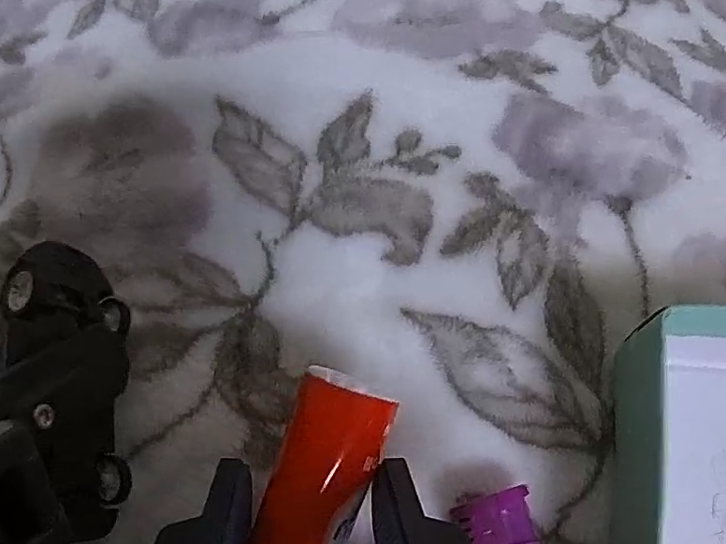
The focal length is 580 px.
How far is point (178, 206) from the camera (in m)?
0.17
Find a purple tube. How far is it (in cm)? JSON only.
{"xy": [500, 528], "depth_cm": 12.2}
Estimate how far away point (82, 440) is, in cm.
12.3
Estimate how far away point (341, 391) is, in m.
0.11
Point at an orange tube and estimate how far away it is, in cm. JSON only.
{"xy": [339, 426], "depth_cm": 10.7}
